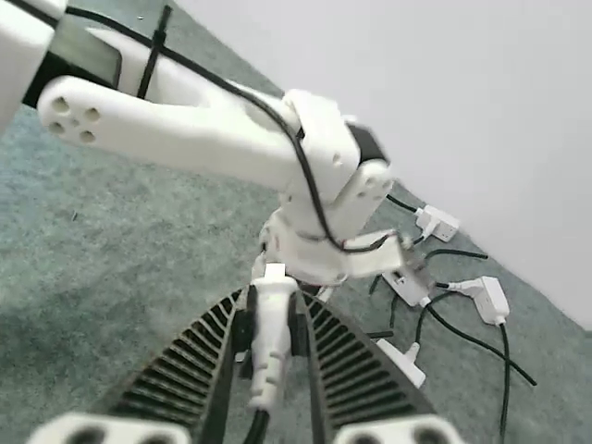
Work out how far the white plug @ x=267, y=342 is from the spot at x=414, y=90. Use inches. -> 20.3 in
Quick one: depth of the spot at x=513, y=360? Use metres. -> Its depth is about 0.449 m.
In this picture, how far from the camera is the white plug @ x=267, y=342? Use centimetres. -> Maybe 12.2 cm.
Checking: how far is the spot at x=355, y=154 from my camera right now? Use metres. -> Estimated at 0.223 m.
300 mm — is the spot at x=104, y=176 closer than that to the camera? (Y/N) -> N
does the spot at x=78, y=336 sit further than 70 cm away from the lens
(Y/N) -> N
